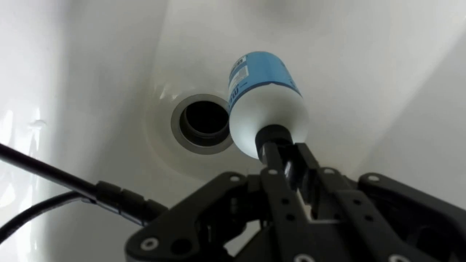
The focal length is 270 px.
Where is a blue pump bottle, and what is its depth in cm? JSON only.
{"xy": [269, 98], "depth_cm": 18.8}
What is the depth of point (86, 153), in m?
0.252
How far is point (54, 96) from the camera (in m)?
0.165
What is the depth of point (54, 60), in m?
0.156
